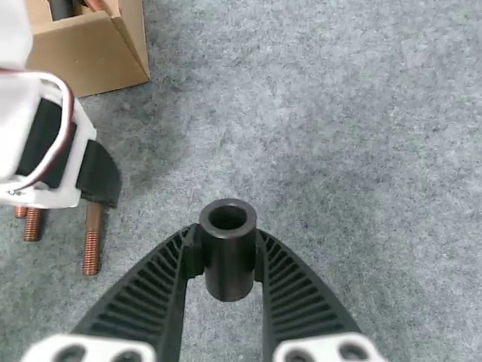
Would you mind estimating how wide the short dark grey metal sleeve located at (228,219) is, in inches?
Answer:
0.7 inches
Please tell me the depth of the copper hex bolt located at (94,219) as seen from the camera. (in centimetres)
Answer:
22.5 centimetres
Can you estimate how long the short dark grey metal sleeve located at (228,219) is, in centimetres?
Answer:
3.9 centimetres
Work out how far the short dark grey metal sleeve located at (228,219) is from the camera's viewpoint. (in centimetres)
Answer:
12.5 centimetres
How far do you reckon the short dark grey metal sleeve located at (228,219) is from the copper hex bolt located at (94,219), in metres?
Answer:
0.138 metres
